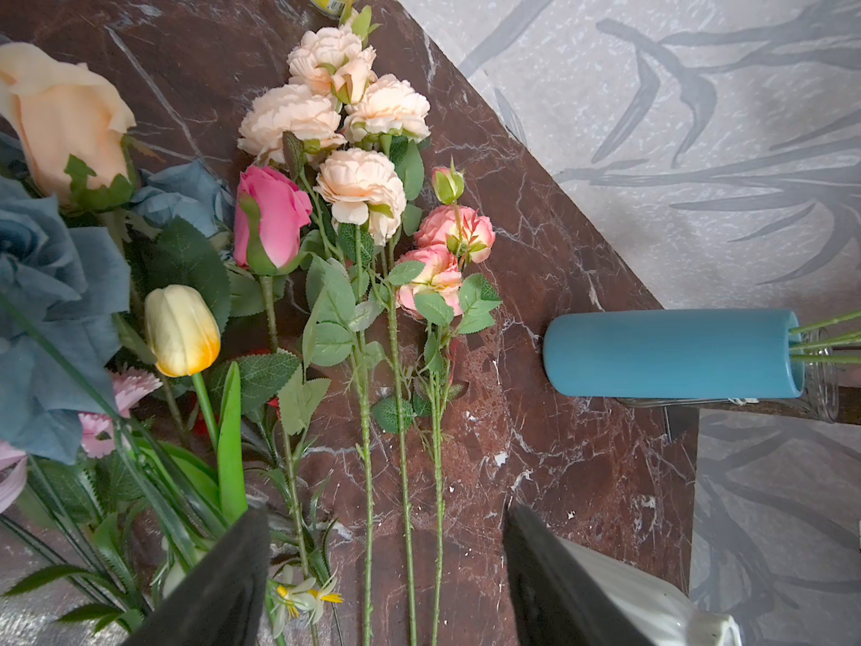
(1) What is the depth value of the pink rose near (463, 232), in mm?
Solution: It's 336mm away.
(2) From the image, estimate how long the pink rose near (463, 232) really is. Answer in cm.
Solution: I make the pink rose near (463, 232) about 7.0cm.
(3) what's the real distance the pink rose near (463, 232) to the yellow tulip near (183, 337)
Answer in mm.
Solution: Roughly 248mm.
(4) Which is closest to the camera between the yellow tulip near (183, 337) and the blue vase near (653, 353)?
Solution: That would be the yellow tulip.
